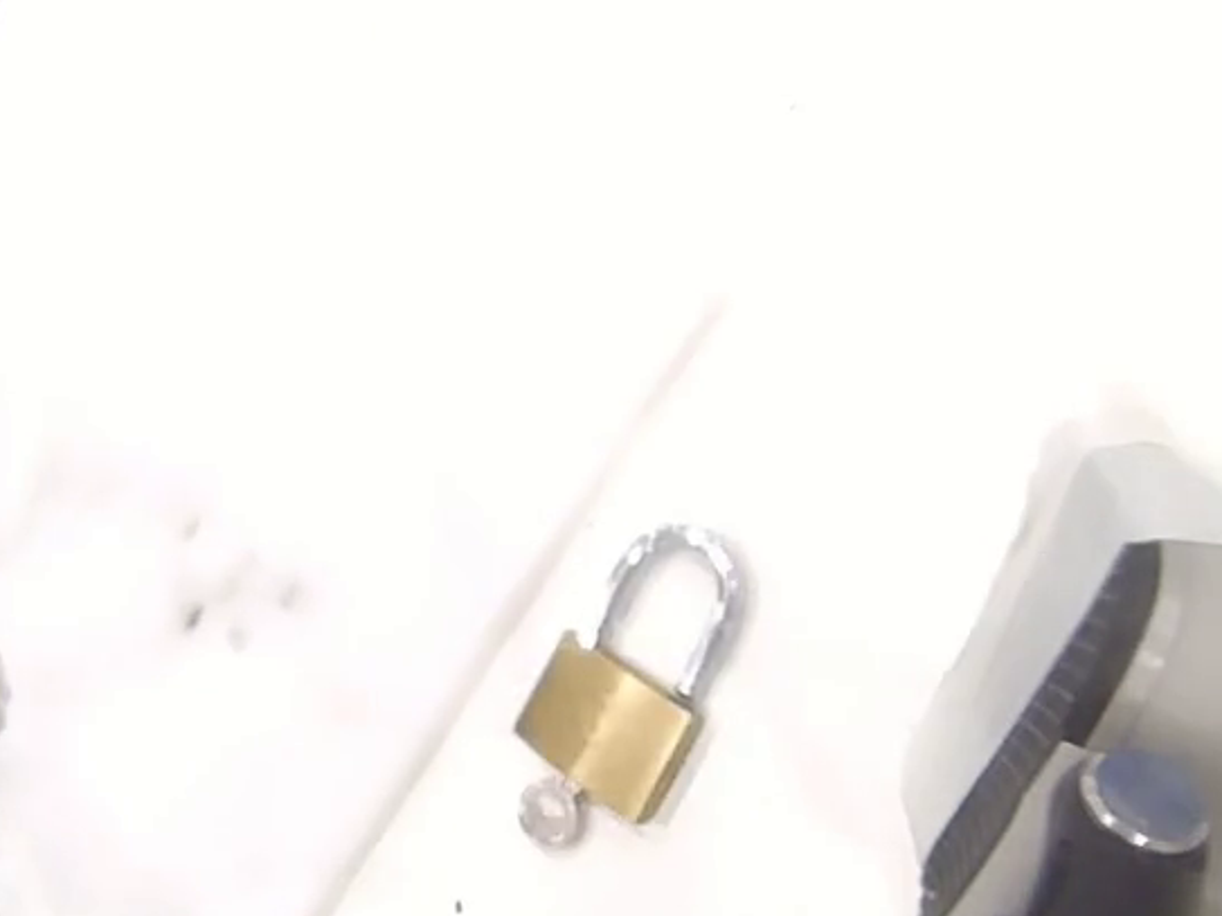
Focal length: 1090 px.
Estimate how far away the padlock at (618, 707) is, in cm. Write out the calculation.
True size ≈ 9.8 cm
Opposite edges: (544, 847), (711, 535)
Size in pixels = √((711 - 544)² + (847 - 535)²) = 354 px
Distance from the camera = focal length × true size / size in pixels = 1090 × 9.8 / 354 = 30.2 cm
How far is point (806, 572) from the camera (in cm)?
27.8
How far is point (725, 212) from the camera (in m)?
0.315
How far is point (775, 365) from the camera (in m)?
0.296
